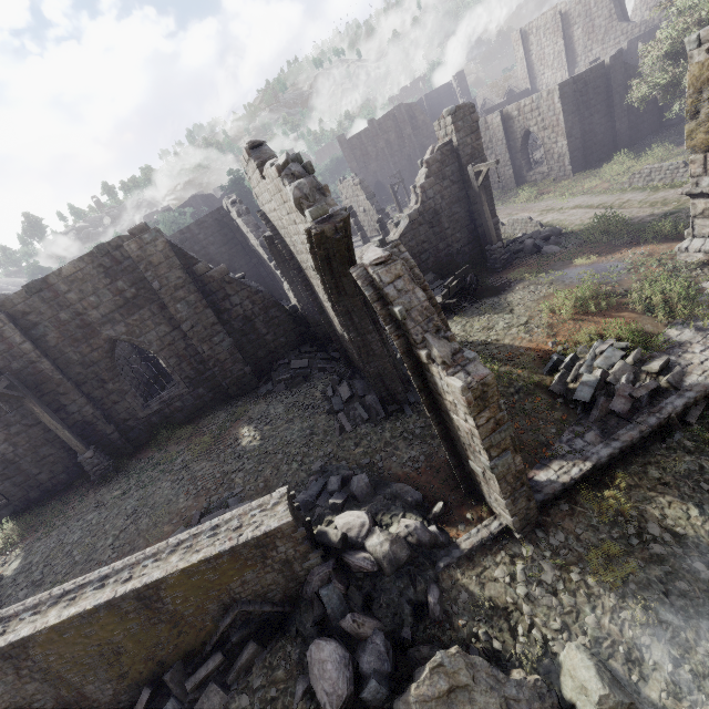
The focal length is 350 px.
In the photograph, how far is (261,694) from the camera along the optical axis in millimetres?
6156

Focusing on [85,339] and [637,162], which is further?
[637,162]

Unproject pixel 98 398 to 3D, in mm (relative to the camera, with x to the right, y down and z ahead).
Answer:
(-9851, 1681, 13617)

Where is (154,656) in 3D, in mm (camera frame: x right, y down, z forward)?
(-3565, 5382, 6320)

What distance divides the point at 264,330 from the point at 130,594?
10663 millimetres

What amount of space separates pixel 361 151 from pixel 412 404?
181 ft

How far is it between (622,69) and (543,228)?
54.6ft

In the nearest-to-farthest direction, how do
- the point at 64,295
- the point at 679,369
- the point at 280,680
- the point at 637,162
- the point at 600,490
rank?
1. the point at 280,680
2. the point at 600,490
3. the point at 679,369
4. the point at 64,295
5. the point at 637,162

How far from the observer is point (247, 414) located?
44.1ft

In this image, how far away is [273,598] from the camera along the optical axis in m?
6.72

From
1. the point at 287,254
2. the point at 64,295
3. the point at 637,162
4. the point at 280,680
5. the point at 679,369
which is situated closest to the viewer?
the point at 280,680

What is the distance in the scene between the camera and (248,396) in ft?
49.1

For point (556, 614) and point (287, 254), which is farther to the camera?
point (287, 254)

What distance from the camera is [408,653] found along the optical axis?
6.01 meters

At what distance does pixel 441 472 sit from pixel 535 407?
2945 millimetres

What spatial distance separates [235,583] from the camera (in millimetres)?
6316

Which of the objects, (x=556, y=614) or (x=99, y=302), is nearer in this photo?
(x=556, y=614)

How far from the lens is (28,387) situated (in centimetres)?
1238

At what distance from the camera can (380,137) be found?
175ft

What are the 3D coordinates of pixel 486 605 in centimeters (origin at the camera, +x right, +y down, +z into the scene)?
(231, 439, 620)

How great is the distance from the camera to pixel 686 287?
9.89 metres

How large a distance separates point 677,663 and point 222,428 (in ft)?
41.1

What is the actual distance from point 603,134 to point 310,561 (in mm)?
32915
